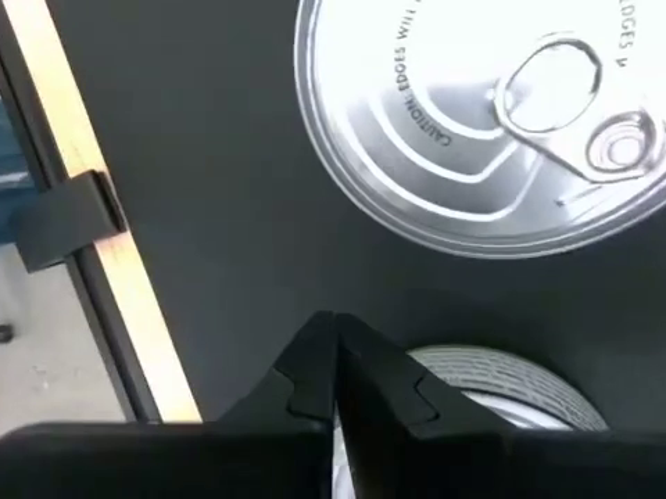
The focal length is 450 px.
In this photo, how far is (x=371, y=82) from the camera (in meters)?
0.100

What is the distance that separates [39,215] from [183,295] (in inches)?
2.64

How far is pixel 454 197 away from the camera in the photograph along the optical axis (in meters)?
0.100

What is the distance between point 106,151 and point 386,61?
0.112 metres

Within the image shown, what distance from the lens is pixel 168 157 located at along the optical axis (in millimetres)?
151

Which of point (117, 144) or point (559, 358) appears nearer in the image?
point (559, 358)

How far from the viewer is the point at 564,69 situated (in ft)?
0.296

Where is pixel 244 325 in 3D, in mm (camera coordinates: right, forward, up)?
(-32, 157, -27)

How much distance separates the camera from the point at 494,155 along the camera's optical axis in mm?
96

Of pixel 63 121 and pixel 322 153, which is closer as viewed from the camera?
pixel 322 153

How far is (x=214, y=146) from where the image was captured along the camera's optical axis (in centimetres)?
14.5

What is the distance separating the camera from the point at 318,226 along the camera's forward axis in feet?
0.462

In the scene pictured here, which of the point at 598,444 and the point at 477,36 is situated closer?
the point at 598,444

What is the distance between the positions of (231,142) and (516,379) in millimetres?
107

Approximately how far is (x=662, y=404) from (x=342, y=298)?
0.090 m

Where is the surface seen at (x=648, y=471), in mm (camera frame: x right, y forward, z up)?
(25, 38, -18)

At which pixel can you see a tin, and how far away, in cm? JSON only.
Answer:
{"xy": [502, 394], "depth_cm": 10.7}

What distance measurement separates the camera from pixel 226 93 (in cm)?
14.0
